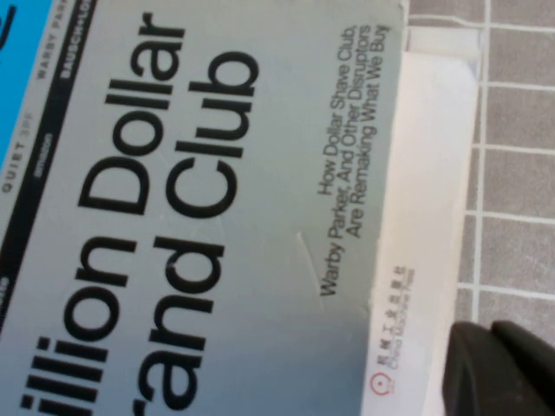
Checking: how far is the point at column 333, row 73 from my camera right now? Looks like 16.3 centimeters.
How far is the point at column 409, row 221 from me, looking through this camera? The depth is 17.0 centimeters.
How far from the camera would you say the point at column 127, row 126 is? The camera is 16.9 centimeters from the point at column 127, row 126.
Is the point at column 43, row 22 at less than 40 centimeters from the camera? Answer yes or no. Yes
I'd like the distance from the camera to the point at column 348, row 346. Estimated at 14.0 centimeters.
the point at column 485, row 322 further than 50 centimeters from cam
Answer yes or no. No
